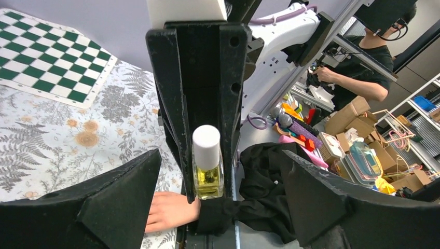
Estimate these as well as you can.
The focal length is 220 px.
> What's the horizontal offset of the bottle at (x=207, y=168) from the tool tip in this view? Reply in plain English.
Laterally, the bottle at (x=207, y=168) lies away from the gripper tips by 0.006 m to the left.
